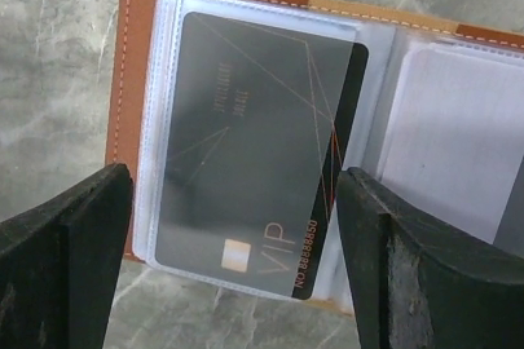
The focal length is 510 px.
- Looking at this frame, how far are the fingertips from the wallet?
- Approx. 2.5 cm
